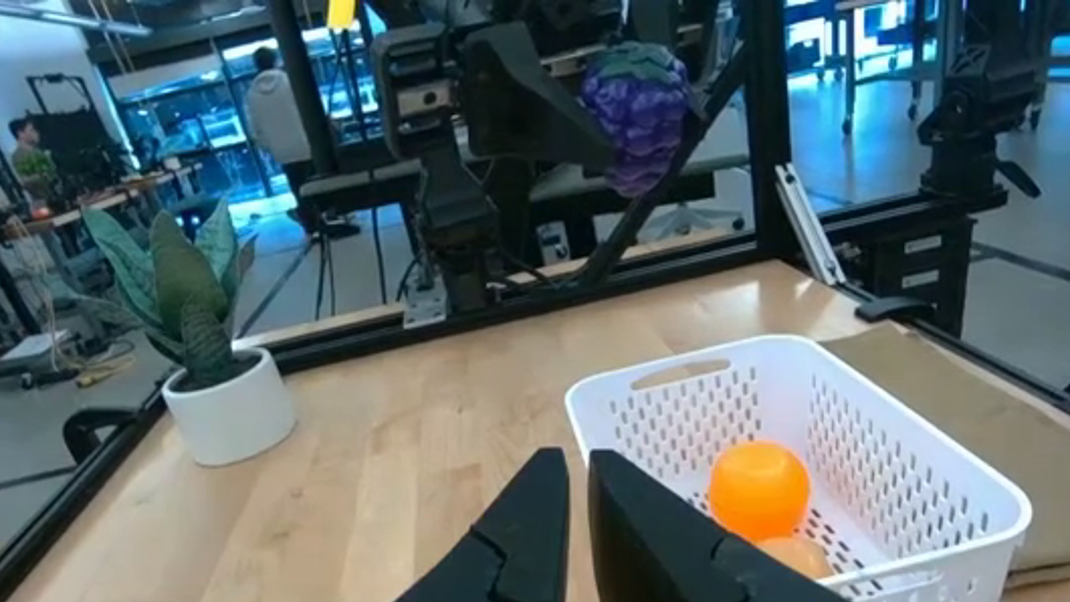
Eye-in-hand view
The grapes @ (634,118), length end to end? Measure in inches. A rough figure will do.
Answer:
From one end to the other, the grapes @ (634,118) is roughly 2 inches.
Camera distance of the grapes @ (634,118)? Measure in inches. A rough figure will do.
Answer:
The range from the camera to the grapes @ (634,118) is 10 inches.
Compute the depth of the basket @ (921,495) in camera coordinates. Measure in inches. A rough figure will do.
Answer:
The basket @ (921,495) appears at a camera distance of 11 inches.
